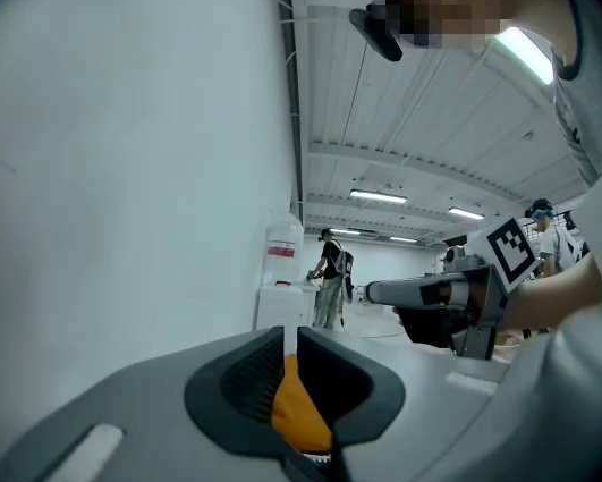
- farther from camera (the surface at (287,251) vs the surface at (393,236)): the surface at (393,236)
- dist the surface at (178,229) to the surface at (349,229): 5.2m
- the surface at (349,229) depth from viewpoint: 5.2m
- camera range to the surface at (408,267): 5.3m
